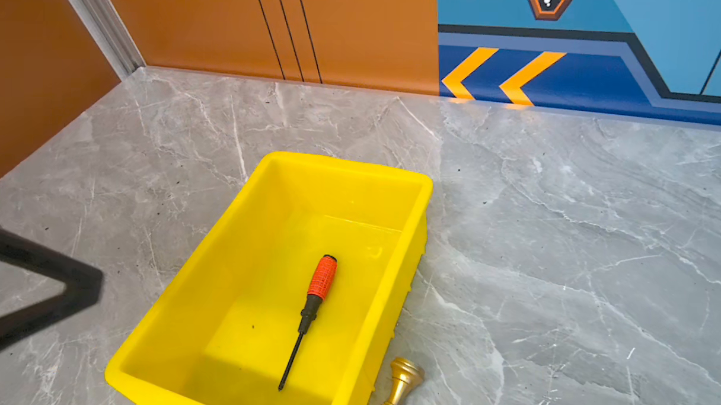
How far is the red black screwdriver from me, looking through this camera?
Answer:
37.9 cm
